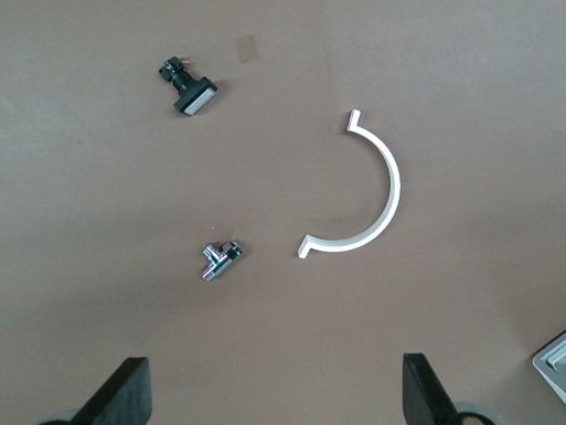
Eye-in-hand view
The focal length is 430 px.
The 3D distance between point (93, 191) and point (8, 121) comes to 12.8 cm.
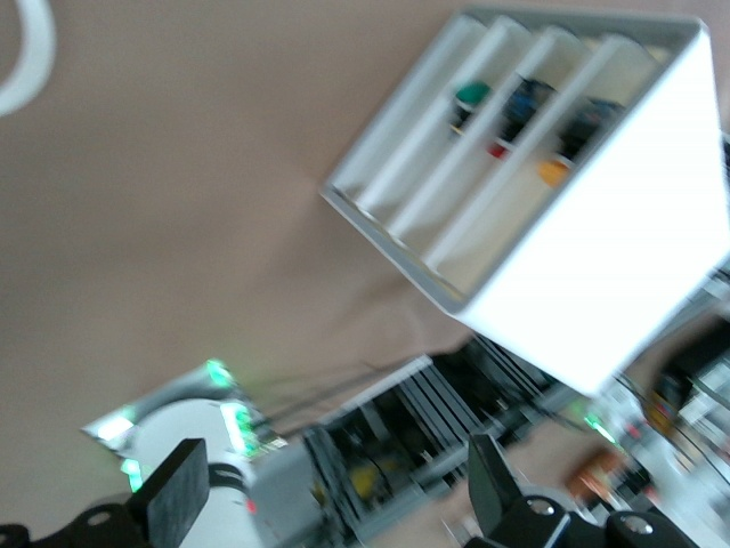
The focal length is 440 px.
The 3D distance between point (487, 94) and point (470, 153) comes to 7.5 cm.
